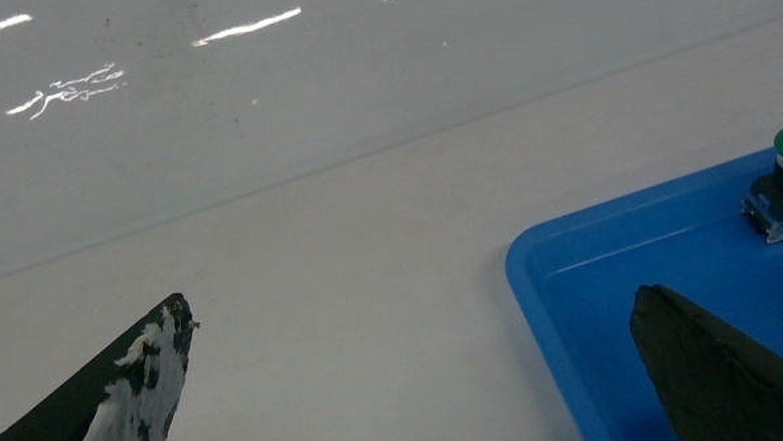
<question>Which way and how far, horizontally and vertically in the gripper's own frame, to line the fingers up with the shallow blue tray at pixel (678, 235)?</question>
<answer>You'd move 20.4 centimetres to the right and 14.5 centimetres down.</answer>
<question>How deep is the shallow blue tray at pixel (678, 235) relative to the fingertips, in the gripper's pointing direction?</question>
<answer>The shallow blue tray at pixel (678, 235): 22.5 centimetres.</answer>
